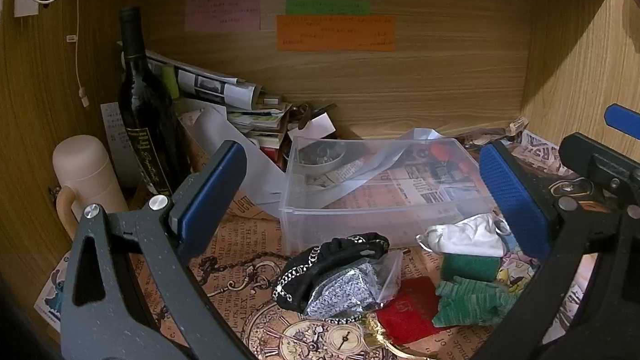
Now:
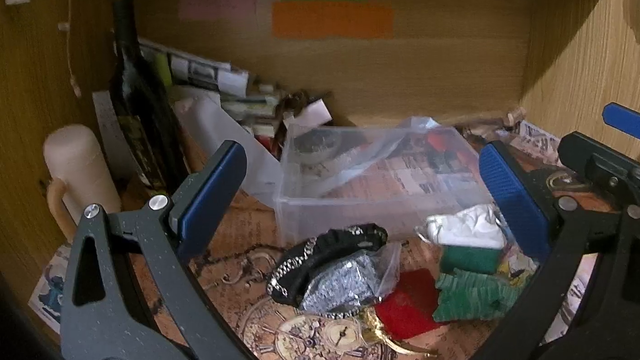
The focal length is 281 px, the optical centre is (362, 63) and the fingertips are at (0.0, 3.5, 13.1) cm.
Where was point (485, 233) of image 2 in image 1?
[484, 241]
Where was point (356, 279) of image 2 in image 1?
[358, 286]
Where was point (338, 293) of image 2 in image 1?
[341, 299]
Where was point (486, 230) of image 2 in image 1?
[485, 239]
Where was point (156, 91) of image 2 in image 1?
[163, 104]
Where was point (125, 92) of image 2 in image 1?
[133, 105]
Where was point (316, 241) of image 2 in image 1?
[320, 249]
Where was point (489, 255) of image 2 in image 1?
[489, 263]
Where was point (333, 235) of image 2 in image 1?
[337, 243]
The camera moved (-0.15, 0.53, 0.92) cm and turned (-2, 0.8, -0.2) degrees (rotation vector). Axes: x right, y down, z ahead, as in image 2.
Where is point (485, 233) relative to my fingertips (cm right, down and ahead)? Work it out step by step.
In image 1: (484, 241)
Lens distortion: too large to triangulate
Depth by eye ≈ 22.5 cm
Right of the camera ≈ 12.4 cm
Down from the camera ≈ 17.1 cm
From the fingertips = (right, down, depth) − fingertips = (12.4, 17.1, 22.5) − (0.0, 3.5, 13.1) = (12.4, 13.6, 9.4) cm
Would closing now pinch that exact spot? no
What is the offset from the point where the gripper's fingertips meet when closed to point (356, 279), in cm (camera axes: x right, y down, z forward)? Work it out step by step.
In image 1: (358, 286)
Lens distortion: too large to triangulate
Depth by eye ≈ 17.9 cm
Right of the camera ≈ -0.5 cm
Down from the camera ≈ 17.6 cm
From the fingertips = (right, down, depth) − fingertips = (-0.5, 17.6, 17.9) − (0.0, 3.5, 13.1) = (-0.5, 14.1, 4.8) cm
Would closing now pinch that exact spot? no
